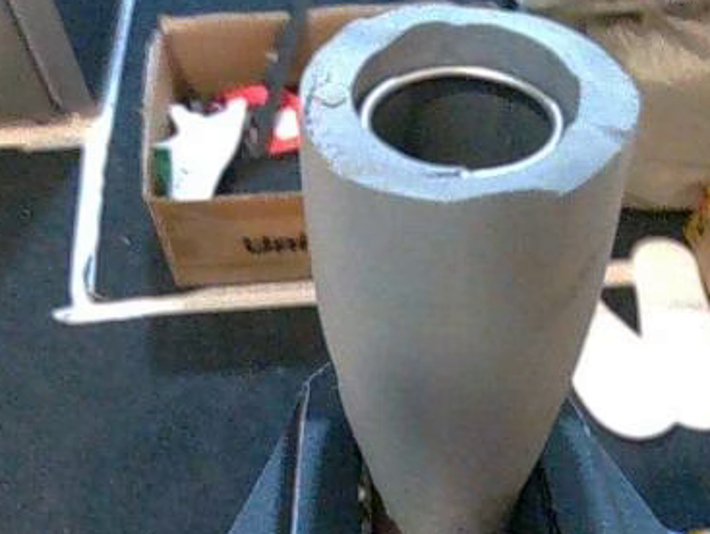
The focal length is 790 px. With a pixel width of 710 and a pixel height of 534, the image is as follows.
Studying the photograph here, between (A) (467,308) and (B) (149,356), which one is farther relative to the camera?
(B) (149,356)

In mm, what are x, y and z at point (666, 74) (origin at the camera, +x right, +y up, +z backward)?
(340, 210, -857)

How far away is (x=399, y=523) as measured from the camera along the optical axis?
77 millimetres

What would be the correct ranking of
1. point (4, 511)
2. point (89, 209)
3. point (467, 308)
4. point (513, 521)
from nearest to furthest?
point (467, 308)
point (513, 521)
point (4, 511)
point (89, 209)

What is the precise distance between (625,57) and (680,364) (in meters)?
0.37

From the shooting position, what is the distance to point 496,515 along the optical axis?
0.08 metres

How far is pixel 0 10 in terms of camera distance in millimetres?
1002

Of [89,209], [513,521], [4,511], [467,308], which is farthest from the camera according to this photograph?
[89,209]

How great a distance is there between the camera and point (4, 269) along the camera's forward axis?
1.02 metres

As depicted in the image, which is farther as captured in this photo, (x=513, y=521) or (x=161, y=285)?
(x=161, y=285)

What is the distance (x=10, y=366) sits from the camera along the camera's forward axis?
37.53 inches

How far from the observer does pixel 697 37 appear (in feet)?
2.72

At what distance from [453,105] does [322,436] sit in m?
0.03

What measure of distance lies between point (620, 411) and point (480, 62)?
0.91m

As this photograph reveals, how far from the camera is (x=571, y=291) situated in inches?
2.48

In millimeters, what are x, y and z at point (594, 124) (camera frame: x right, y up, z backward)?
(19, 11, -62)

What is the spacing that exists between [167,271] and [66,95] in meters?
0.33

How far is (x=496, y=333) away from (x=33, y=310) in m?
1.02

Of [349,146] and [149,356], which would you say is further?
[149,356]

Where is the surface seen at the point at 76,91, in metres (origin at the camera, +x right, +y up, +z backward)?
(-0.398, 0.251, -1.130)

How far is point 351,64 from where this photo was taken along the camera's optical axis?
0.07 m

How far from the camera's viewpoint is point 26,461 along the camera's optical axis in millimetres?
895
